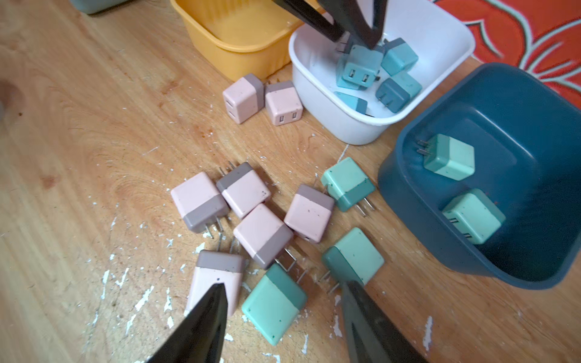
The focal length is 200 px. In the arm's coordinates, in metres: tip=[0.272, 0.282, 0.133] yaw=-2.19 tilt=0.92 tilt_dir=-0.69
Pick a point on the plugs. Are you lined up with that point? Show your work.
Plugs: pixel (260, 233)
Where the gripper would land if it went straight down: (275, 288)
Error right in the picture ≈ -0.015 m
Error up in the picture ≈ 0.043 m
Picture right, in the arm's axes = (cos(yaw), sin(yaw)) = (cos(-2.19), sin(-2.19)) = (-0.580, -0.814)
Picture up, in the arm's axes = (-sin(yaw), cos(yaw)) = (0.814, -0.580)
Move = error right × picture right + error up × picture up = -0.015 × (-0.580, -0.814) + 0.043 × (0.814, -0.580) = (0.044, -0.013) m
Target = tip + move = (0.272, 0.282) + (0.044, -0.013) = (0.316, 0.269) m
Distance to move = √(0.044² + (-0.013)²) = 0.046 m
Lined up (within 0.02 m)? 0.046 ≥ 0.02, so no
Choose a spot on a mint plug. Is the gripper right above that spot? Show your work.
Mint plug: pixel (273, 303)
Where the gripper would land if it went straight down: (275, 288)
Error right in the picture ≈ -0.002 m
Error up in the picture ≈ -0.010 m
Picture right, in the arm's axes = (cos(yaw), sin(yaw)) = (cos(-2.19), sin(-2.19)) = (-0.580, -0.814)
Picture up, in the arm's axes = (-sin(yaw), cos(yaw)) = (0.814, -0.580)
Move = error right × picture right + error up × picture up = -0.002 × (-0.580, -0.814) + (-0.010) × (0.814, -0.580) = (-0.007, 0.007) m
Target = tip + move = (0.272, 0.282) + (-0.007, 0.007) = (0.265, 0.289) m
Distance to move = √((-0.007)² + 0.007²) = 0.010 m
Lined up (within 0.02 m)? 0.010 < 0.02, so yes
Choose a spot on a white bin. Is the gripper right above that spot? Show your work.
White bin: pixel (330, 103)
Where the gripper would land if it went straight down: (275, 288)
Error right in the picture ≈ 0.055 m
Error up in the picture ≈ 0.173 m
Picture right, in the arm's axes = (cos(yaw), sin(yaw)) = (cos(-2.19), sin(-2.19)) = (-0.580, -0.814)
Picture up, in the arm's axes = (-sin(yaw), cos(yaw)) = (0.814, -0.580)
Move = error right × picture right + error up × picture up = 0.055 × (-0.580, -0.814) + 0.173 × (0.814, -0.580) = (0.109, -0.145) m
Target = tip + move = (0.272, 0.282) + (0.109, -0.145) = (0.381, 0.137) m
Distance to move = √(0.109² + (-0.145)²) = 0.181 m
Lined up (within 0.02 m)? 0.181 ≥ 0.02, so no
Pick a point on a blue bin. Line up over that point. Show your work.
Blue bin: pixel (409, 194)
Where the gripper would land if it went straight down: (275, 288)
Error right in the picture ≈ 0.120 m
Error up in the picture ≈ 0.075 m
Picture right, in the arm's axes = (cos(yaw), sin(yaw)) = (cos(-2.19), sin(-2.19)) = (-0.580, -0.814)
Picture up, in the arm's axes = (-sin(yaw), cos(yaw)) = (0.814, -0.580)
Move = error right × picture right + error up × picture up = 0.120 × (-0.580, -0.814) + 0.075 × (0.814, -0.580) = (-0.009, -0.141) m
Target = tip + move = (0.272, 0.282) + (-0.009, -0.141) = (0.263, 0.141) m
Distance to move = √((-0.009)² + (-0.141)²) = 0.141 m
Lined up before the move (within 0.02 m)? 0.141 ≥ 0.02, so no
